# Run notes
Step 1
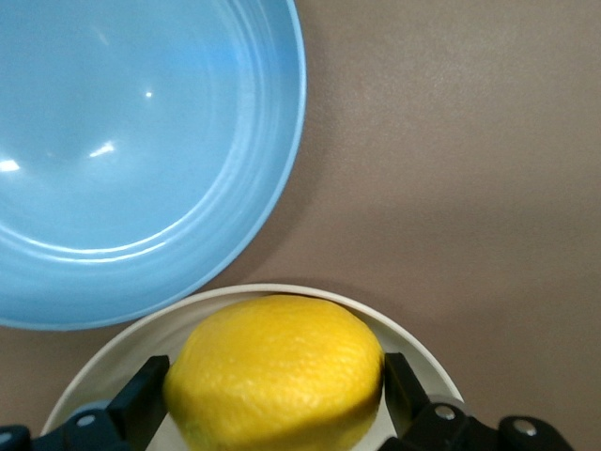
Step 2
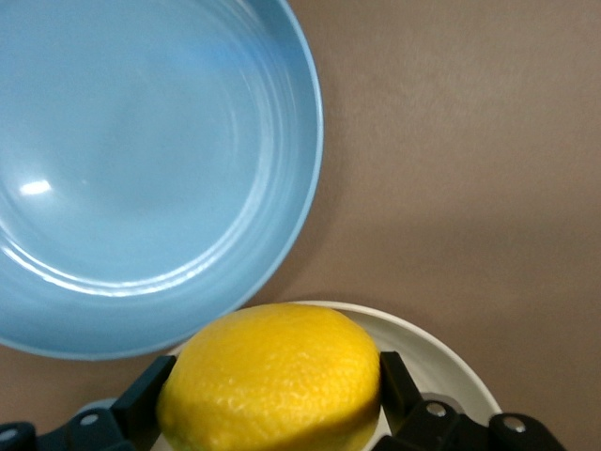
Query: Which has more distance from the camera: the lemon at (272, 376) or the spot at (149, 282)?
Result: spot at (149, 282)
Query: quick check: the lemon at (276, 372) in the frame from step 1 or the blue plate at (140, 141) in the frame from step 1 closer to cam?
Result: lemon
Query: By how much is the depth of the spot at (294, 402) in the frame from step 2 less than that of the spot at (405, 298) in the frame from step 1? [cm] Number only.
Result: 7.2
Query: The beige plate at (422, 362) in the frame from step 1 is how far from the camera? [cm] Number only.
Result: 16.4
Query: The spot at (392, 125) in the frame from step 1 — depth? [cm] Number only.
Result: 16.8
